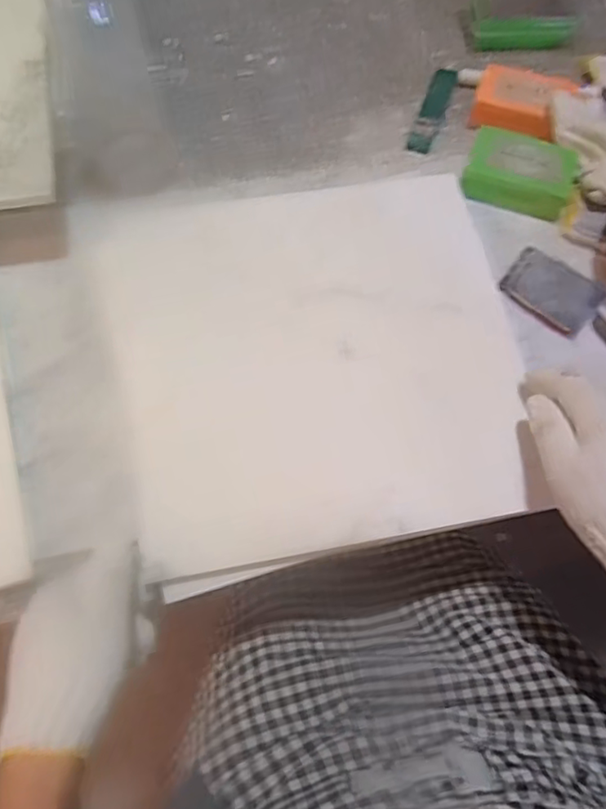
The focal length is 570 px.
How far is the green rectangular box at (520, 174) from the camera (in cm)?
52.3
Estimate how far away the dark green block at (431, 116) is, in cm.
57.4
